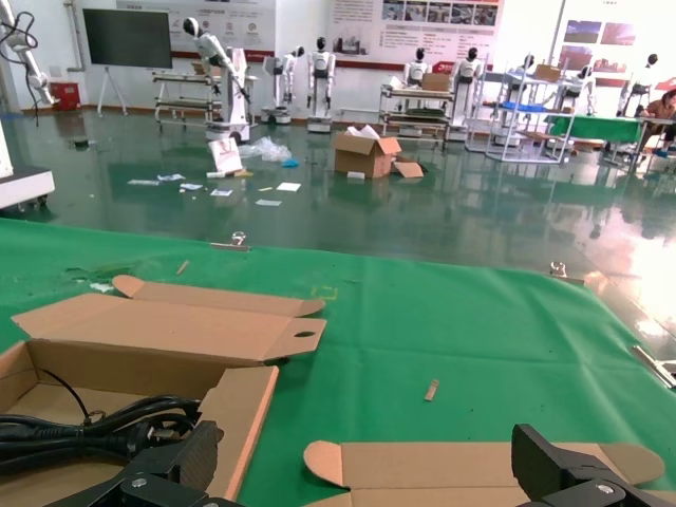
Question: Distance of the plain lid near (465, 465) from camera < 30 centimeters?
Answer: no

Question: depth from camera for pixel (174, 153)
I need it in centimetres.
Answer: ~444 centimeters

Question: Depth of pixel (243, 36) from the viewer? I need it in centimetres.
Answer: ~540 centimeters

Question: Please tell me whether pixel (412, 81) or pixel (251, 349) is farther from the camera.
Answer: pixel (412, 81)

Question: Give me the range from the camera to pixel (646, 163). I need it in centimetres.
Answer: ~503 centimeters

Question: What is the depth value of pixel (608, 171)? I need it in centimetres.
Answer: ~483 centimeters

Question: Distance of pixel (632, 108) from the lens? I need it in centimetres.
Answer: ~500 centimeters

